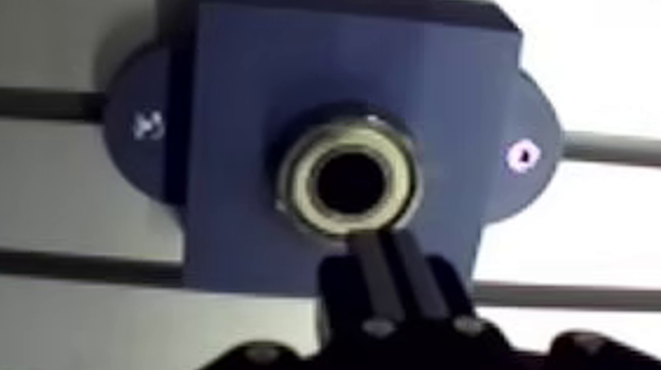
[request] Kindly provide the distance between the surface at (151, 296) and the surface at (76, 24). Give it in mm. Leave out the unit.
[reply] 84
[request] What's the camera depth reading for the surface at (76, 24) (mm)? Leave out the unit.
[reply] 216
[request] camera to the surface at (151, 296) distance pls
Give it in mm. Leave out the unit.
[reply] 256
